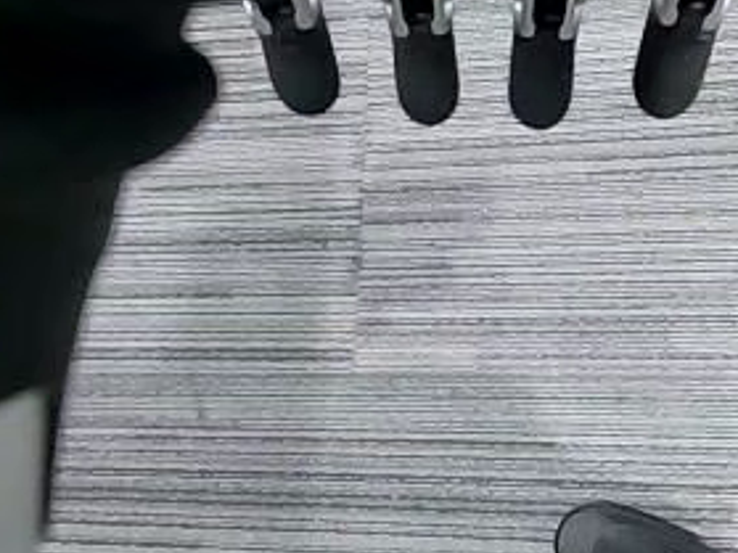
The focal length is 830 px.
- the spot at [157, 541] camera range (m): 0.623
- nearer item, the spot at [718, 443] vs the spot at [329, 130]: spot at [718, 443]
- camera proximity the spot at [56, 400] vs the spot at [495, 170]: spot at [56, 400]
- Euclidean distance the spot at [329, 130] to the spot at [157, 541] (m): 0.320
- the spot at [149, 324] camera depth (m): 0.650
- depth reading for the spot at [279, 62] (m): 0.170
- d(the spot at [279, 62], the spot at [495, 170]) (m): 0.431
